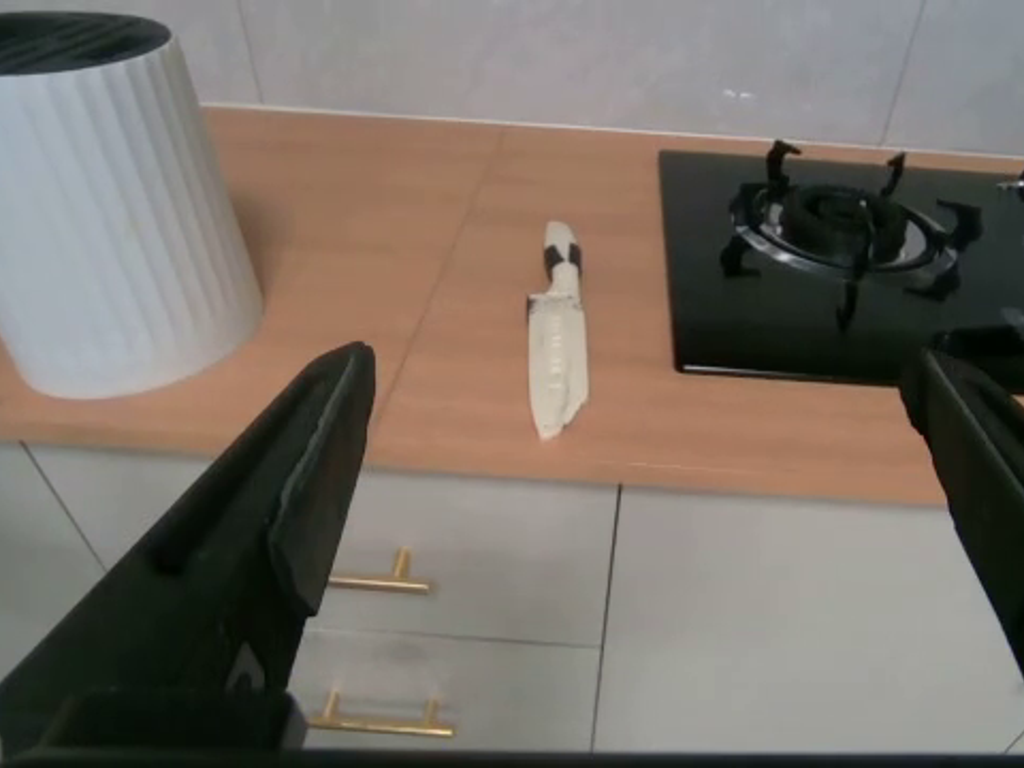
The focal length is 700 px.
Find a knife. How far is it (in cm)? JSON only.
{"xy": [555, 350], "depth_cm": 49.3}
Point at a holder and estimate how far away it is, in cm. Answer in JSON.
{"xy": [71, 203], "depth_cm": 36.9}
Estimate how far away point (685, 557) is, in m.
0.517
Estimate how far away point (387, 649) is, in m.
0.631
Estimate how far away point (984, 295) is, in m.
0.611
